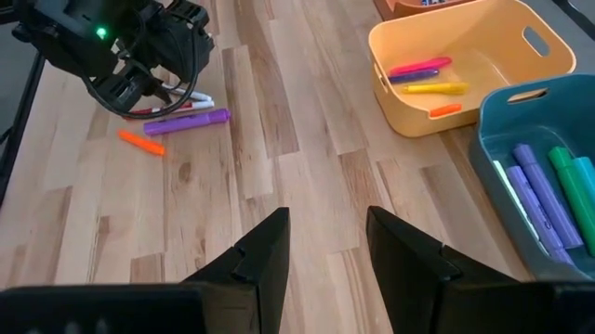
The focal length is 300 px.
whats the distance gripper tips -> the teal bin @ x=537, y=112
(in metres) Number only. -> 0.369
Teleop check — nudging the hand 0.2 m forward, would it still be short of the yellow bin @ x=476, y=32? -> Yes
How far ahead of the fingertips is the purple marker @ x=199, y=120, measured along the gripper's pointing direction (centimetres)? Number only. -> 32.0
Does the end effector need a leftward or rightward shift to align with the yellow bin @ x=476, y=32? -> right
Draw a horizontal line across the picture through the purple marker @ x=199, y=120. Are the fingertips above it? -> No
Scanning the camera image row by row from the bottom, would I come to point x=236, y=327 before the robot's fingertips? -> Yes
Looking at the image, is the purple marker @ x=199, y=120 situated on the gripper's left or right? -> left
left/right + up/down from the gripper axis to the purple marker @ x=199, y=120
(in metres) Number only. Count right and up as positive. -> [-0.154, -0.031]
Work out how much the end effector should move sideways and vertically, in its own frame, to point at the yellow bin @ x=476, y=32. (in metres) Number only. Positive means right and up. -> [0.230, 0.085]
